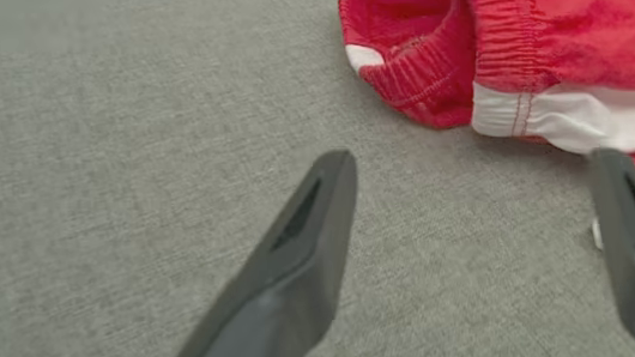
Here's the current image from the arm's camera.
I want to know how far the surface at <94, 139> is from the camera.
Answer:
About 0.215 m
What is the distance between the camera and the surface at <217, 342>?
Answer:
About 0.075 m
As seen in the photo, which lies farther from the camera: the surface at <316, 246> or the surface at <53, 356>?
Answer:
The surface at <53, 356>
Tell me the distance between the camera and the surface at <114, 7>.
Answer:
About 0.288 m
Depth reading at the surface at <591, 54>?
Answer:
About 0.165 m
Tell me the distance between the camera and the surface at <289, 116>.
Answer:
About 0.219 m
